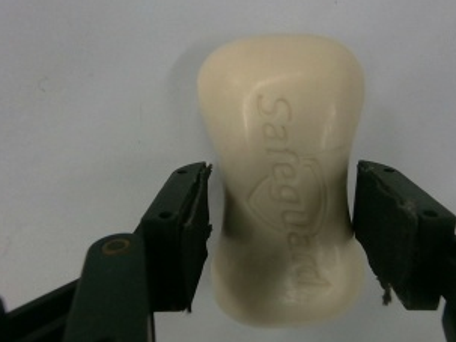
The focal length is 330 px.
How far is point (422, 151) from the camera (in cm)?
13.1
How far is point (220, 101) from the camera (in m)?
0.086
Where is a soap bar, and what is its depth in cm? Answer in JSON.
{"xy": [280, 88], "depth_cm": 8.2}
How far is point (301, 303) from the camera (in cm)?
8.8
